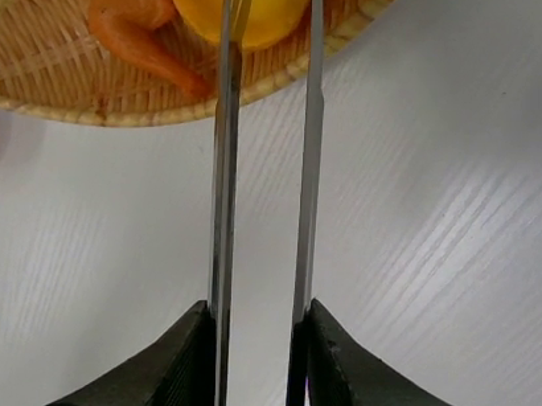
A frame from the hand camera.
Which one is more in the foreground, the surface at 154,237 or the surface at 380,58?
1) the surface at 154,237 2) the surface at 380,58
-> 2)
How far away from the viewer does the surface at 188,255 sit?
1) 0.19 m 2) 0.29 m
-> 2)
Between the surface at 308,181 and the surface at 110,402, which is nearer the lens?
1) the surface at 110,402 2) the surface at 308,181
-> 1)
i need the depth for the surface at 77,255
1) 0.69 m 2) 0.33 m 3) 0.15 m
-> 2)
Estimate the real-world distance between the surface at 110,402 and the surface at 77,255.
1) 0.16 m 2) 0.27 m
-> 2)
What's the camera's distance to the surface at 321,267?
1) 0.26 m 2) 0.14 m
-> 1)
